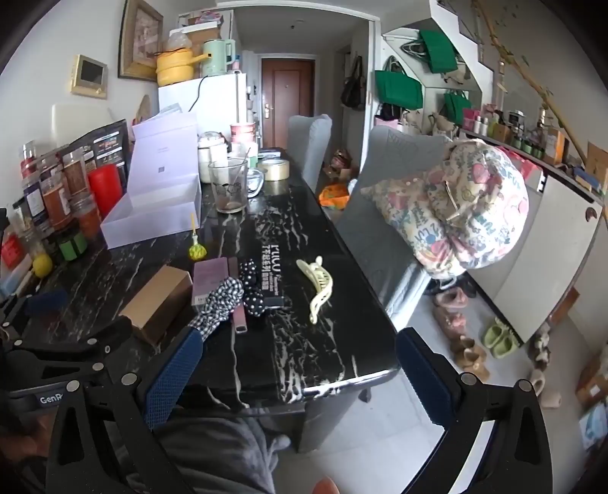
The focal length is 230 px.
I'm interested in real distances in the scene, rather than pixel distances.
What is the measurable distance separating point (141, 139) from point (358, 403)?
1257mm

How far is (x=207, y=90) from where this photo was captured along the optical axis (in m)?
0.945

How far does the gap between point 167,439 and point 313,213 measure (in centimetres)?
52.0

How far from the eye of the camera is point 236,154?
70.5cm

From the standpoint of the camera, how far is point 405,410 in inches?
29.42

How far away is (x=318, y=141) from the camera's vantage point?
2.447 ft

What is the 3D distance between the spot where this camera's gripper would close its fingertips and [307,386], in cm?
11.5

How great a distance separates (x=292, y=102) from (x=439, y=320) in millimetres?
3919

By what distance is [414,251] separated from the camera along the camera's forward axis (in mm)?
385

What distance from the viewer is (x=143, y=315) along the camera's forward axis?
21.3cm

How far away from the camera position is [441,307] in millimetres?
1177

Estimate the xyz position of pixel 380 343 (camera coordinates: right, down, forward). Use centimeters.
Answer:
(9.2, 9.5, 24.1)

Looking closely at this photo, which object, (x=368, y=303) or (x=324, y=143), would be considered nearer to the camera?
(x=368, y=303)

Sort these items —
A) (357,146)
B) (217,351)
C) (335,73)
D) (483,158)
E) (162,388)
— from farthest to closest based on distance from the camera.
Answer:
1. (335,73)
2. (357,146)
3. (483,158)
4. (217,351)
5. (162,388)

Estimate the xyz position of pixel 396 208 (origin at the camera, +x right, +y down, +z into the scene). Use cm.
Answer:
(18.1, -9.4, 40.2)

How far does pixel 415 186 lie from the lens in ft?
1.307

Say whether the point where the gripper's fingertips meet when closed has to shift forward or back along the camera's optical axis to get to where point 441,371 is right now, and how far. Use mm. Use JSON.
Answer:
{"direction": "back", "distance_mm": 61}

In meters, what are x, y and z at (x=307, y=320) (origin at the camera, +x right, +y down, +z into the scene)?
(0.010, 0.072, 0.269)

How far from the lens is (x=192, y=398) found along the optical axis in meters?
0.187

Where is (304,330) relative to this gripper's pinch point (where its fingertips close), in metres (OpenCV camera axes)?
(0.006, 0.044, 0.128)

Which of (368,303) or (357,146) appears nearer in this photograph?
(368,303)

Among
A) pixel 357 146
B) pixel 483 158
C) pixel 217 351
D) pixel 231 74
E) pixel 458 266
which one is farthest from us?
pixel 357 146

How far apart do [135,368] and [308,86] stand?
4382mm

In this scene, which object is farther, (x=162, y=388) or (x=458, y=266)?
(x=458, y=266)

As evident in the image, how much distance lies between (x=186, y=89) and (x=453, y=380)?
56.83 inches

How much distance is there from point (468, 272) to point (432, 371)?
180.6 centimetres

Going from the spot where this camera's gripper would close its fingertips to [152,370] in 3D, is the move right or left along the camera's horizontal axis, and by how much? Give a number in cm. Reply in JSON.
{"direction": "left", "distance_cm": 5.6}
